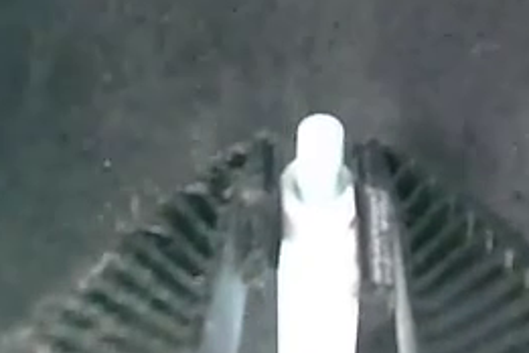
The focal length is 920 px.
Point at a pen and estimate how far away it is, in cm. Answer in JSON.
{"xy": [319, 266], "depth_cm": 12.5}
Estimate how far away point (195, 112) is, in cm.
15.1
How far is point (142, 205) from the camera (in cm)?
15.9
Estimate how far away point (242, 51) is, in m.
0.146
